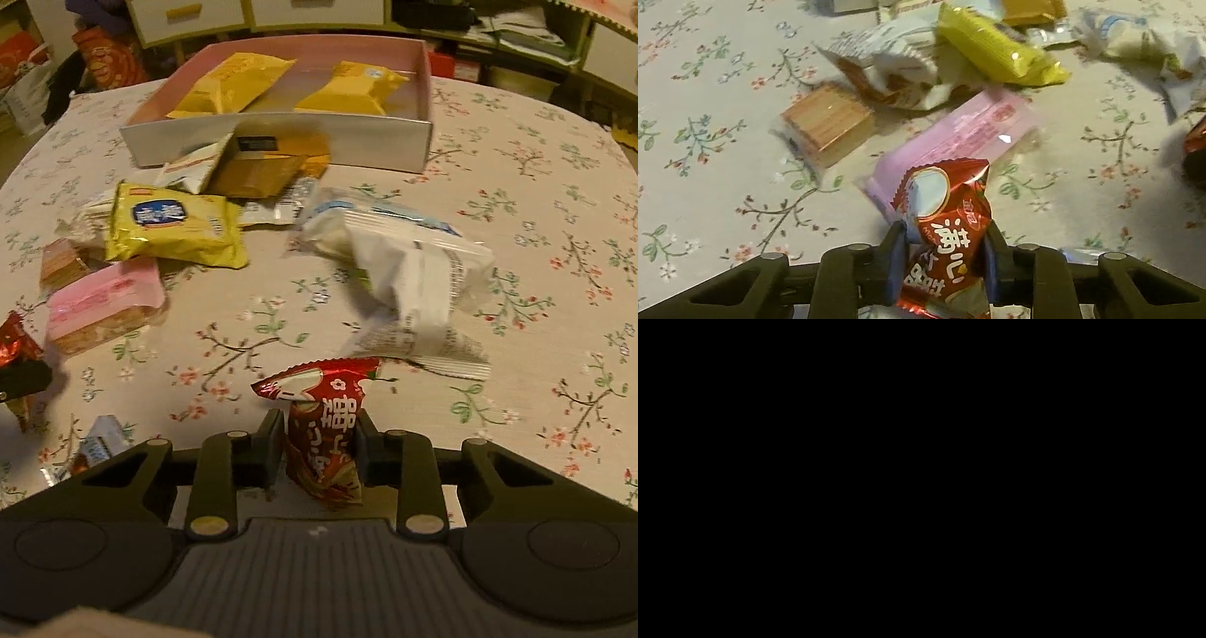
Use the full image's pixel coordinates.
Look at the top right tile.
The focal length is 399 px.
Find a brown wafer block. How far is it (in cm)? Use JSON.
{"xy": [827, 123], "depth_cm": 20.1}
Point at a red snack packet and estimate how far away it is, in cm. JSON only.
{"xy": [946, 246], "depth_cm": 12.3}
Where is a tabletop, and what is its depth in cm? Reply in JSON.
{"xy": [681, 86], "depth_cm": 23.3}
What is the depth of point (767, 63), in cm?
25.3
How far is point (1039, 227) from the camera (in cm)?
19.7
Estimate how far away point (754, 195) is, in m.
0.19
